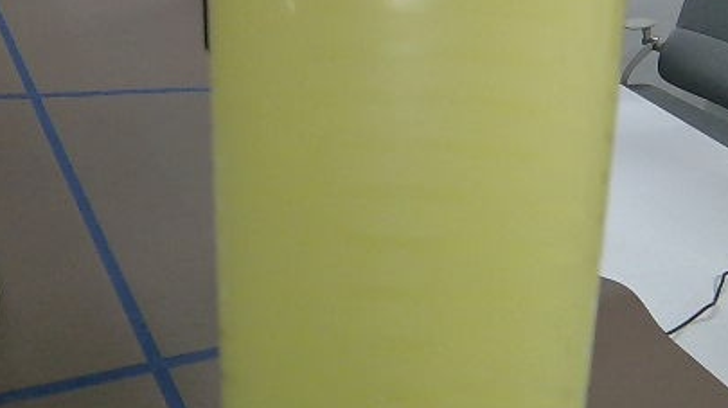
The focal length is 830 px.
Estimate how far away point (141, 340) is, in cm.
55.7
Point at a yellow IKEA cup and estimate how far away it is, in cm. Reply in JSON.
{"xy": [417, 51], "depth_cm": 12.7}
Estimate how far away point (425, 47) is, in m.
0.127
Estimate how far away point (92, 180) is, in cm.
72.0
